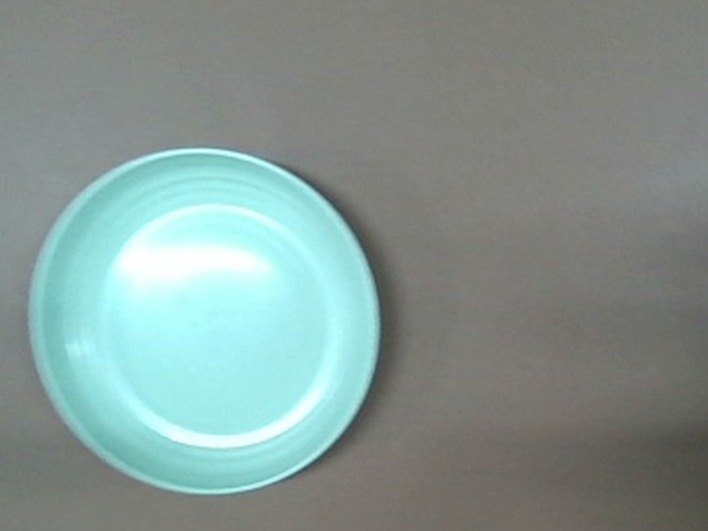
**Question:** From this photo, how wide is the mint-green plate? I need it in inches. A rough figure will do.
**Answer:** About 8 inches.

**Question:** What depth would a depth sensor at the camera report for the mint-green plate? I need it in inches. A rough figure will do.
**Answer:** About 18 inches.

